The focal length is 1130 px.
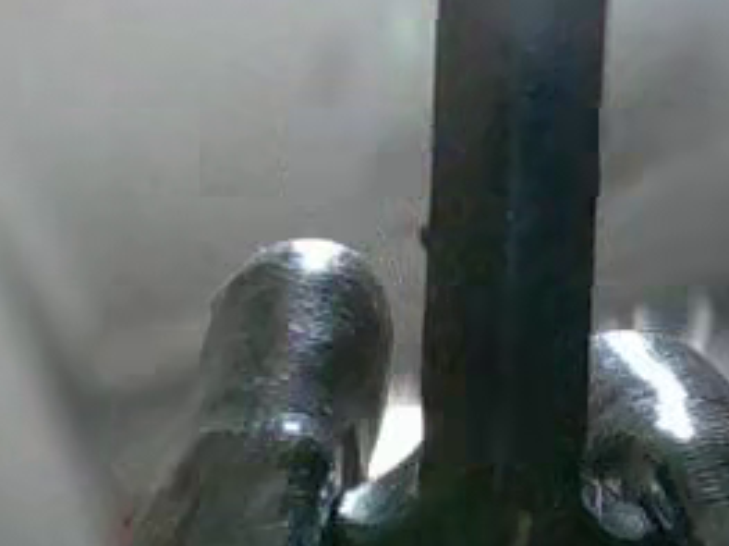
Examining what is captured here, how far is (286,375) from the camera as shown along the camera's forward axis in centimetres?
8.3

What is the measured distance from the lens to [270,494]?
0.07 meters

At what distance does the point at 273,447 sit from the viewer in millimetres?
69

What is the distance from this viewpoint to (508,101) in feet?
0.22

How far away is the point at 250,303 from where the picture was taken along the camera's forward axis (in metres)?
0.10

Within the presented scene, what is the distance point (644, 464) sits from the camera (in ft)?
0.24

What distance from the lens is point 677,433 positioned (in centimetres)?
7.4

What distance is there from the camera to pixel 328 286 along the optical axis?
0.10 meters
